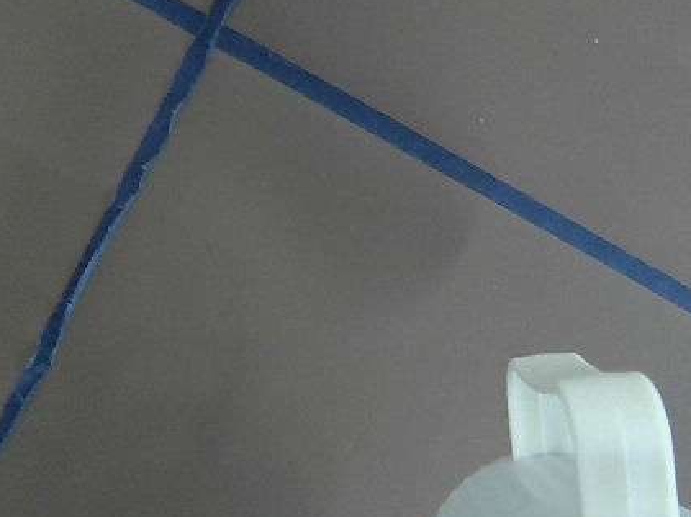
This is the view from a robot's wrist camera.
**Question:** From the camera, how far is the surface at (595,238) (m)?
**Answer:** 0.345

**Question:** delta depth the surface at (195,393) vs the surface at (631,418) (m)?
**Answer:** 0.190

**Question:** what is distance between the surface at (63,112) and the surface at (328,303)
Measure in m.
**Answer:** 0.137

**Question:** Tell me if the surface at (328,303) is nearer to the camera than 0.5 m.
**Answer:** yep

